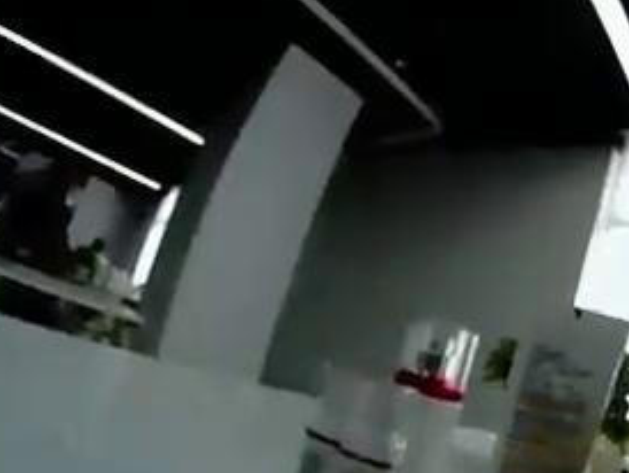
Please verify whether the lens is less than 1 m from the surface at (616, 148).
No.
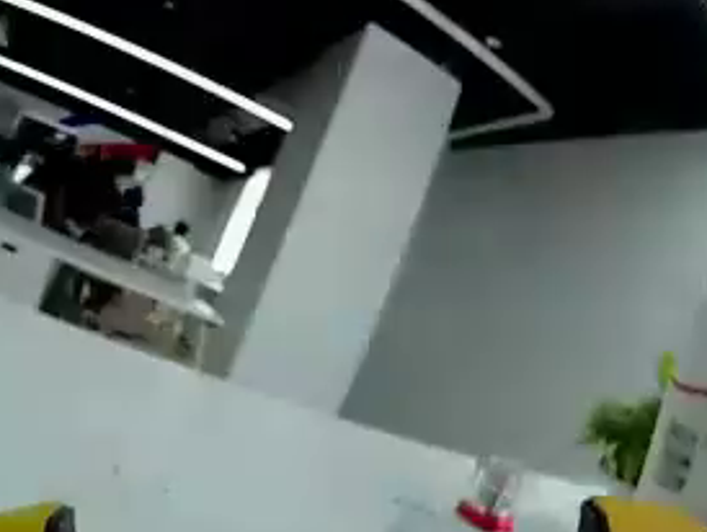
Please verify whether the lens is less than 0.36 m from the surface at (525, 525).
No.
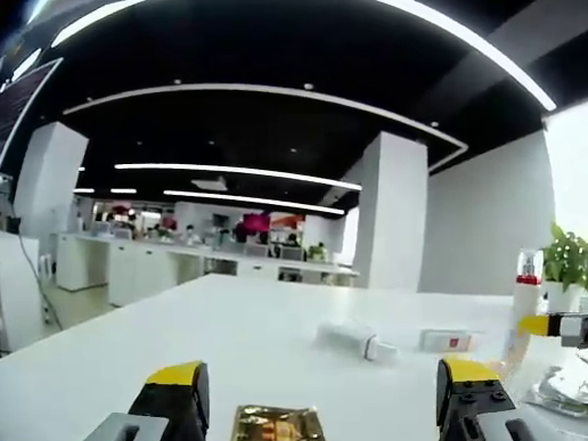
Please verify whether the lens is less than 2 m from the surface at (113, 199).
No.
